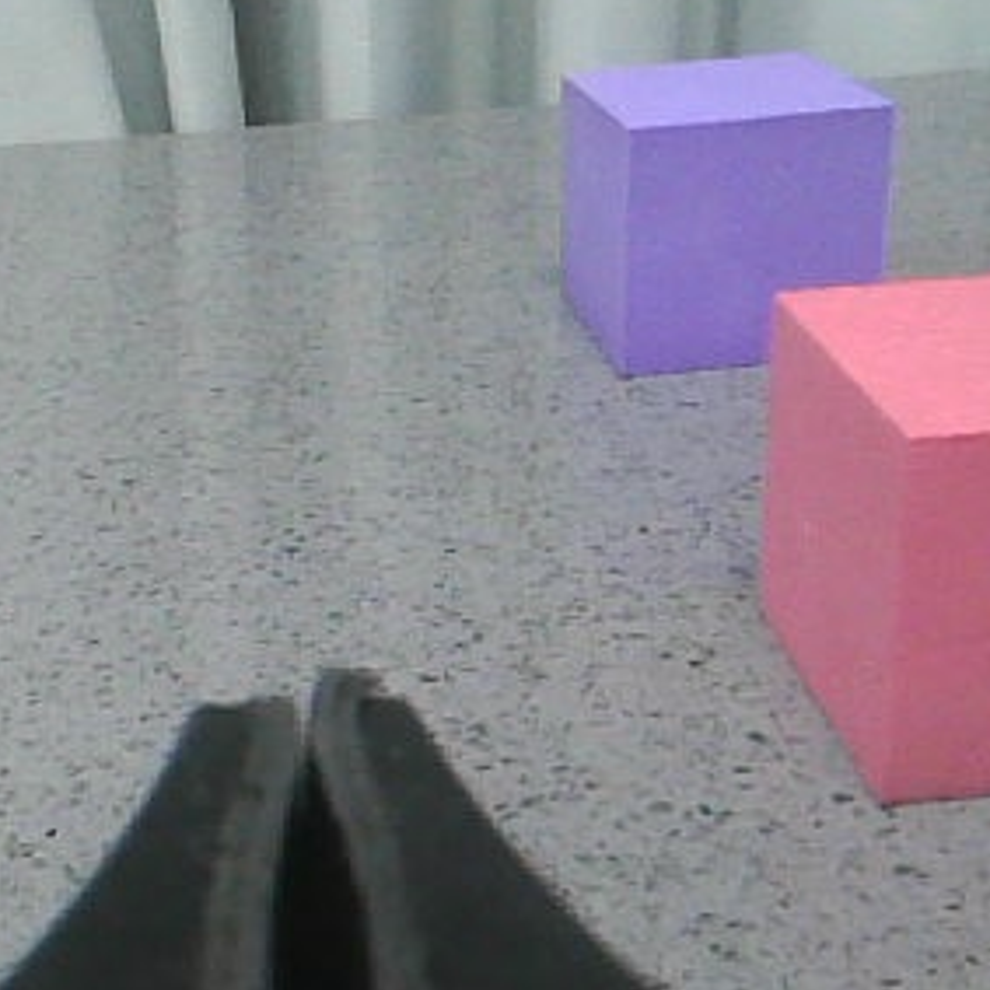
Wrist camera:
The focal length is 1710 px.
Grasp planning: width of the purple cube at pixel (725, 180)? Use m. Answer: Approximately 0.077 m.
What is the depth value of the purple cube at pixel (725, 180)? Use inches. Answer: It's roughly 15.1 in from the lens.
